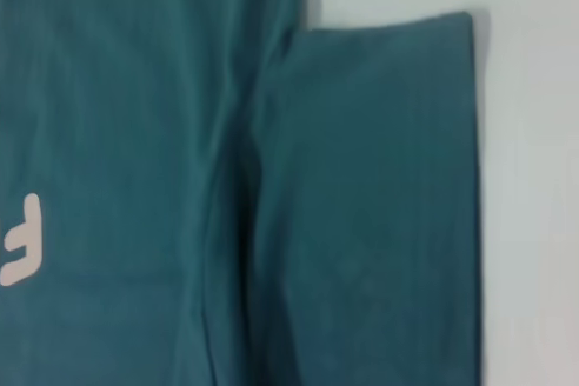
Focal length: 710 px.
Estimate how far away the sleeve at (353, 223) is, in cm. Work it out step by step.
Real span ≈ 9.3 cm
Edges: (254, 225), (478, 221)
Apparent span = √((478 - 254)² + (225 - 221)²) = 224 px
Distance = focal length × real span / apparent span = 710 × 9.3 / 224 = 29.5 cm
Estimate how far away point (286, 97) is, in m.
0.320
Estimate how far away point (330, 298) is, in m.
0.283
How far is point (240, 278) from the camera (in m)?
0.305
